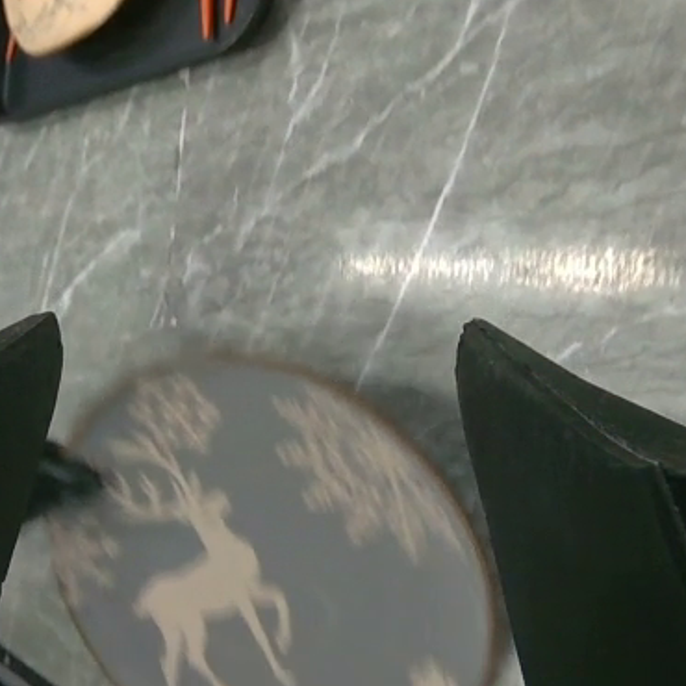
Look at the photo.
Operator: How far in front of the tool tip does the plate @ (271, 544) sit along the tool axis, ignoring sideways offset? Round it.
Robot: about 1 inch
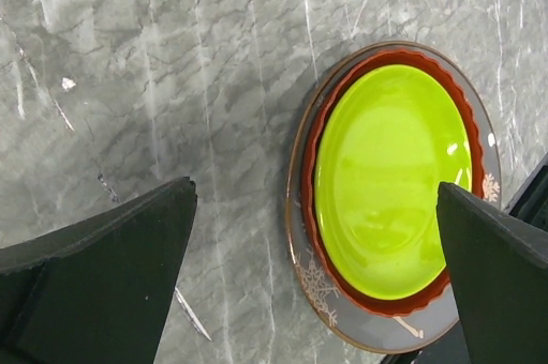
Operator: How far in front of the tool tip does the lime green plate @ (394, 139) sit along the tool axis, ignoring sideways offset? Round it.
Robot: about 4 inches
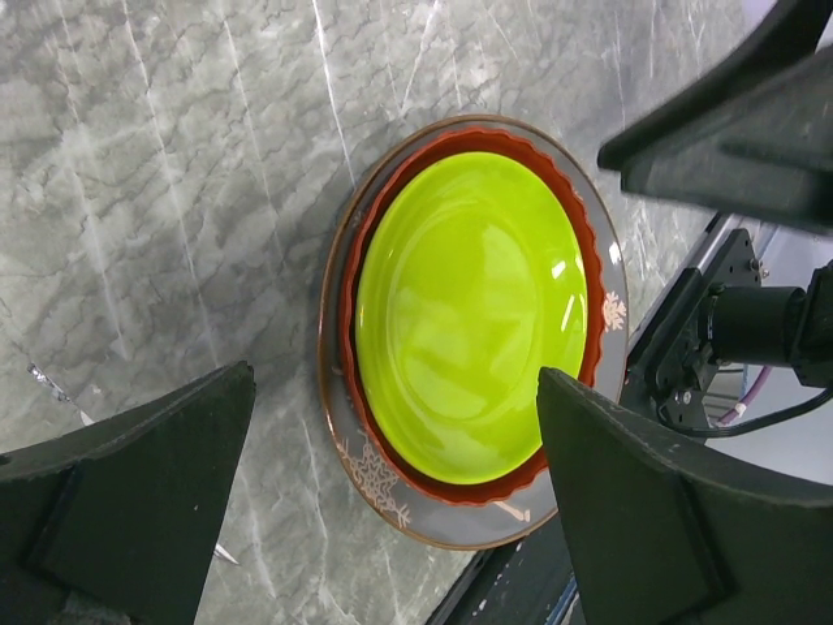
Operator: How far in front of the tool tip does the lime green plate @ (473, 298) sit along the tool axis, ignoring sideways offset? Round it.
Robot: about 3 inches
